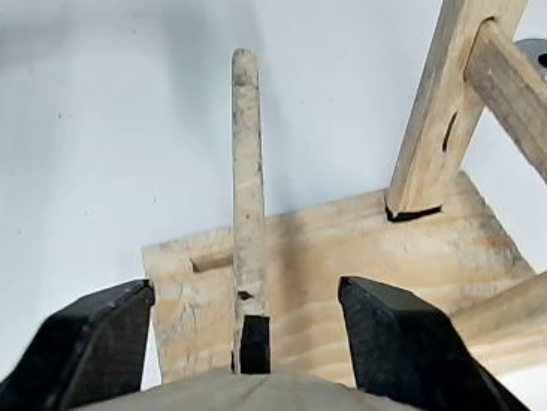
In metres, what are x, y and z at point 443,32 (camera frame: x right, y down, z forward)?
(0.074, -0.075, 0.225)

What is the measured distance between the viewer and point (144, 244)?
329mm

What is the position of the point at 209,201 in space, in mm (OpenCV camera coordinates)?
(-49, -3, 353)

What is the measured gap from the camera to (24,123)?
42.2 cm

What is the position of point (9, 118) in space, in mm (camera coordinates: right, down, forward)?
(-248, -81, 427)

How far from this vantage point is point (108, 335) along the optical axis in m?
0.07

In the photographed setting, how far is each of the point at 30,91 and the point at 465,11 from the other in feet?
1.30

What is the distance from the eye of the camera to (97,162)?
38.6cm

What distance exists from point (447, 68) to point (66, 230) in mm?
276

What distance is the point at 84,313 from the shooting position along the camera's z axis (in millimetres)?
75

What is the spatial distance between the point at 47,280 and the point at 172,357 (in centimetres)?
12.3

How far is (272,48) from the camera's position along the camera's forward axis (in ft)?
1.54

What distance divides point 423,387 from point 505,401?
0.036ft

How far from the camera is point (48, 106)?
1.427 ft

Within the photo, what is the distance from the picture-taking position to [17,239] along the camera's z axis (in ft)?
1.11

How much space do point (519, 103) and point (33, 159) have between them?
36.3cm

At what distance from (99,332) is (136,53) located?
1.497ft

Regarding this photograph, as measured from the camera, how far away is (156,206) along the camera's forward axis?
1.154ft
